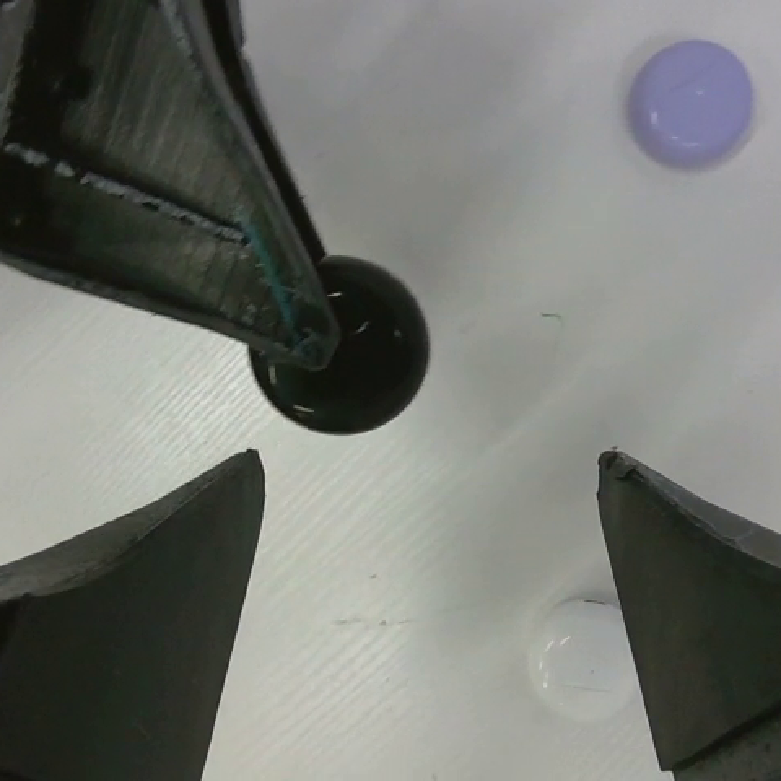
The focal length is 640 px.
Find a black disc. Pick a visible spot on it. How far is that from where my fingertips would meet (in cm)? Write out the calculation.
Where the fingertips would meet: pixel (429, 464), depth ~ 14.9 cm
Black disc: pixel (370, 381), depth ~ 16.7 cm
Forward = object depth - fingertip depth = 16.7 - 14.9 = 1.8 cm
Right of the fingertips ~ -1.6 cm
Down from the fingertips ~ -2.0 cm
Straight-line distance = sqrt(forward**2 + right**2 + down**2) = sqrt(1.8**2 + (-1.6)**2 + (-2.0)**2) = 3.1 cm
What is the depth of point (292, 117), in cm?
27.9
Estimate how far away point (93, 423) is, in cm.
28.3
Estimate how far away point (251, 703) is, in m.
0.28
